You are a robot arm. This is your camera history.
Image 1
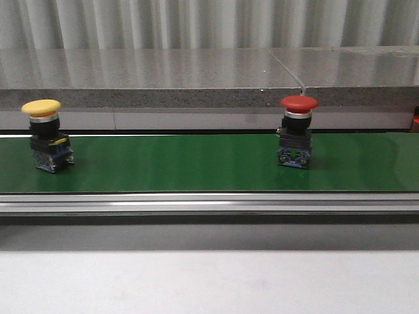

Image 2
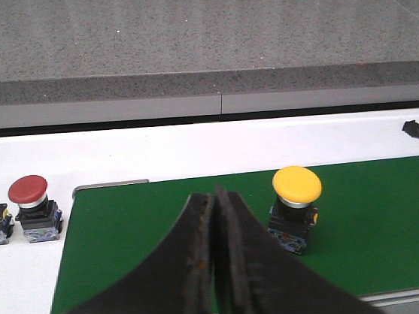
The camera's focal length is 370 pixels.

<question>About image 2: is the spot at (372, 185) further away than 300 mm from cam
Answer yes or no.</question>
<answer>Yes.</answer>
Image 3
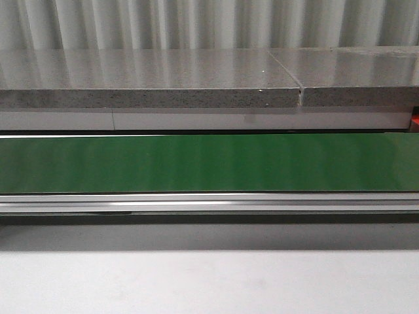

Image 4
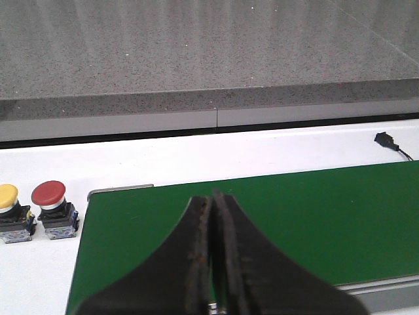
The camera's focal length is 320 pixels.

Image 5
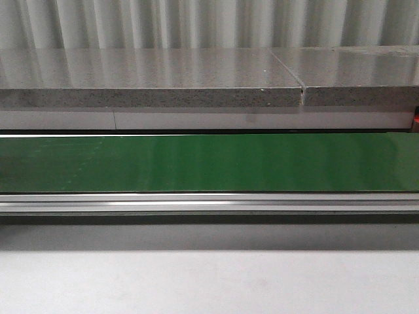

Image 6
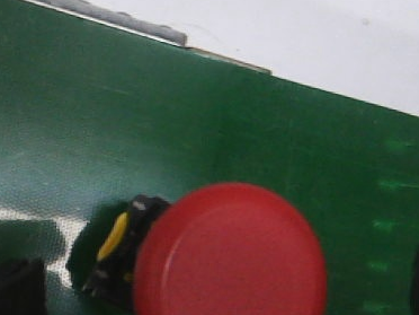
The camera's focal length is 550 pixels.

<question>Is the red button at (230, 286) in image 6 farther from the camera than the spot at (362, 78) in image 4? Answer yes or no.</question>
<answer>No.</answer>
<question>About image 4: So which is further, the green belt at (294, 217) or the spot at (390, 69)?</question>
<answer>The spot at (390, 69).</answer>
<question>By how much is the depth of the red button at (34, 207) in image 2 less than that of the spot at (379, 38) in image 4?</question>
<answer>303 mm.</answer>
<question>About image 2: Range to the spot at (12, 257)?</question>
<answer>419 mm.</answer>
